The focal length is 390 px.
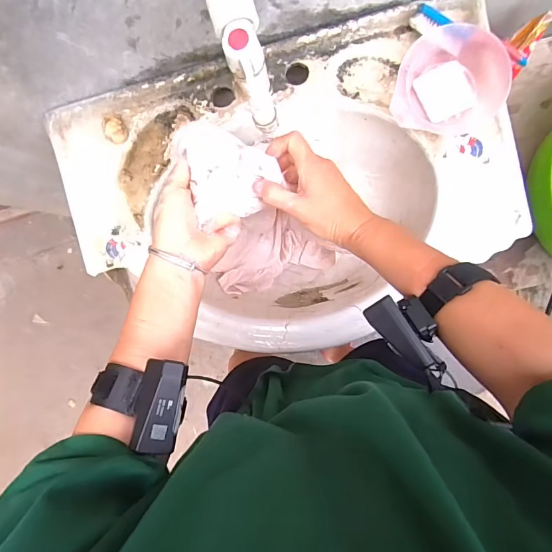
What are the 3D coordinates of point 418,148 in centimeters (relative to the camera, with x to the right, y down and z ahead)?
(19.4, -17.3, 52.4)

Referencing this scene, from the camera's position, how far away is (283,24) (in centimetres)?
47.1

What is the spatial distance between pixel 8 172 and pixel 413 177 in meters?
0.727

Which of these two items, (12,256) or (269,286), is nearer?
(269,286)

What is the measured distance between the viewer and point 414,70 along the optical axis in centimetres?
49.2

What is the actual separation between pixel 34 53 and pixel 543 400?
0.570 metres

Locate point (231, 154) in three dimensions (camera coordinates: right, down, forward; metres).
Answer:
(-0.046, -0.123, 0.393)

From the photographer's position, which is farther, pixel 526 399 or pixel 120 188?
pixel 120 188

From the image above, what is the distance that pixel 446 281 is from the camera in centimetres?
32.5

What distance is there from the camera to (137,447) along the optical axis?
0.286 meters

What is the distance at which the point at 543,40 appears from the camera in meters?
0.702

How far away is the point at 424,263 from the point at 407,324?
2.31 inches

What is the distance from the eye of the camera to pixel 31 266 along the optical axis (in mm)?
1396

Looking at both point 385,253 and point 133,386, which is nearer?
point 133,386

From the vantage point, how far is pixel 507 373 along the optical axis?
0.286 meters

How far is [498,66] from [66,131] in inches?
22.47

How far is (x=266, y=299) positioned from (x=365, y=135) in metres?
0.285

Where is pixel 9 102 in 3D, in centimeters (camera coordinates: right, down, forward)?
(-33.7, -21.9, 48.7)

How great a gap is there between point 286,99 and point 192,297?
0.309 meters

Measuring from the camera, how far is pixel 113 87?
515mm

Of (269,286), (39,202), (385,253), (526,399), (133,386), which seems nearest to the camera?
(526,399)

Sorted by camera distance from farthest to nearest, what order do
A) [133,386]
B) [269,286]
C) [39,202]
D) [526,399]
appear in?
[39,202]
[269,286]
[133,386]
[526,399]

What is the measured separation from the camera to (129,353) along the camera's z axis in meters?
0.331
